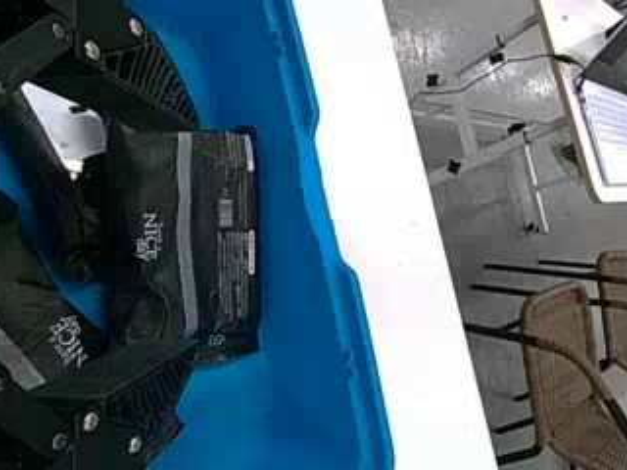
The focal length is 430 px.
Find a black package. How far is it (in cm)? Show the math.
Position in the image: (179, 210)
Edge pixels: (109, 244), (256, 239)
Apparent span = √((256 − 109)² + (244 − 239)²) = 147 px
Physical span ≈ 7.2 cm
Depth = focal length × physical span / apparent span = 430 × 7.2 / 147 = 21.1 cm
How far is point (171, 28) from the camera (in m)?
0.27
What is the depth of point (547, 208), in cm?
228.1
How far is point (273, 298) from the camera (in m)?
0.26
